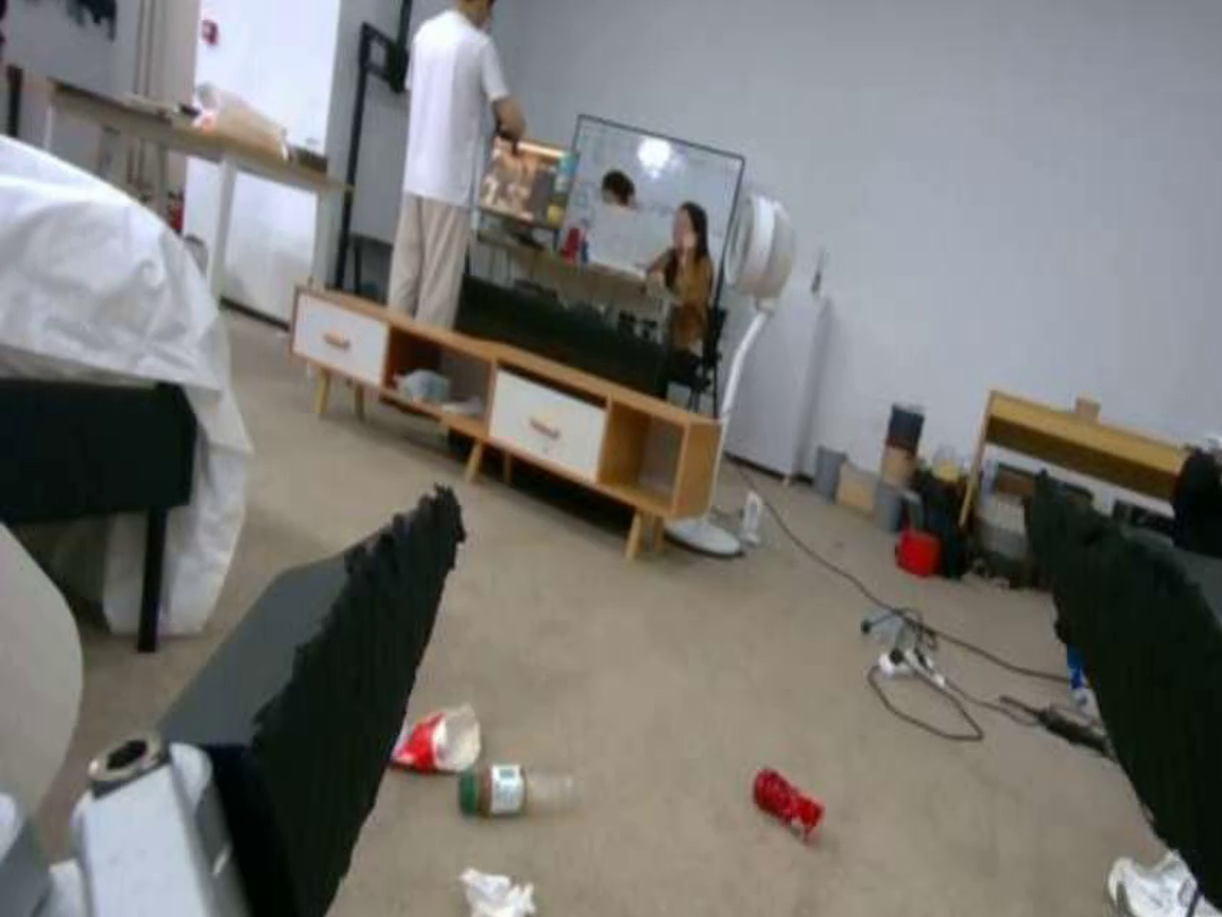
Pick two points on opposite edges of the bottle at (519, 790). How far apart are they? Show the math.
Physical size: about 18.1 cm
Endpoints: (459, 790), (572, 790)
Apparent size = 572 - 459 = 113 px
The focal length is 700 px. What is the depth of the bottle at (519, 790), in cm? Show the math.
Depth = focal length * physical size / apparent size = 700 * 18.1 / 113 = 112.1 cm
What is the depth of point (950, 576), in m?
3.62
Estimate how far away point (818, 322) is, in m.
5.08
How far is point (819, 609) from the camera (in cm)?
247.3
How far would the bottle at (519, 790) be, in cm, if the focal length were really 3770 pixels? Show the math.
Depth = focal length * physical size / apparent size = 3770 * 18.1 / 113 = 603.9 cm
